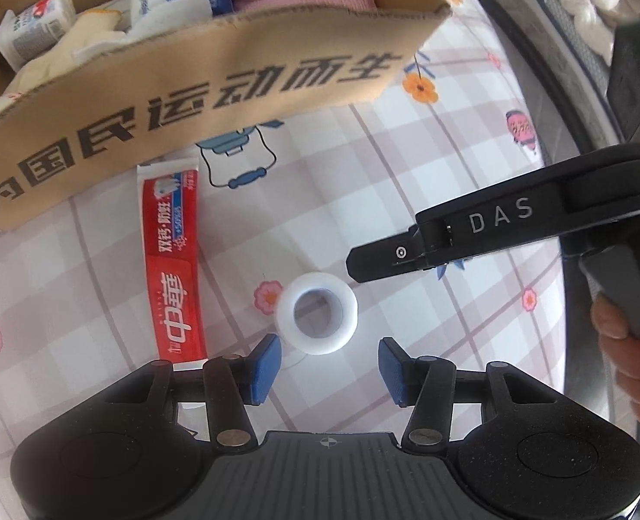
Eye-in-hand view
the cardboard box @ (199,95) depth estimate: 149 millimetres.
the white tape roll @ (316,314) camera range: 204 millimetres.
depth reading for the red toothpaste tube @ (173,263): 176 millimetres.
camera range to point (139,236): 184 millimetres.
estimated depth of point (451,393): 77 millimetres.
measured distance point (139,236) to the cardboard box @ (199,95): 95 millimetres.
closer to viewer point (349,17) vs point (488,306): Point (349,17).
